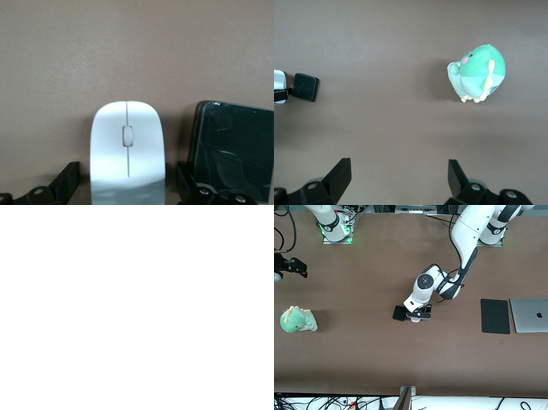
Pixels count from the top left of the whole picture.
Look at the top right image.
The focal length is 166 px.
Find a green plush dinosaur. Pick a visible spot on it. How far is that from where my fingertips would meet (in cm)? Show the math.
Where the fingertips would meet: pixel (400, 163), depth ≈ 16.4 cm
Green plush dinosaur: pixel (479, 75), depth ≈ 37.2 cm
Forward = object depth − fingertip depth = 37.2 − 16.4 = 20.8 cm
Right of the fingertips ≈ 16.3 cm
Down from the fingertips ≈ -12.3 cm
Total distance = √(forward² + right² + down²) = √(20.8² + 16.3² + (-12.3)²) = 29.1 cm
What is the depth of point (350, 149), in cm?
59.8
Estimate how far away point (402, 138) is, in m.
0.584
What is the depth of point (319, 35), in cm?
53.6
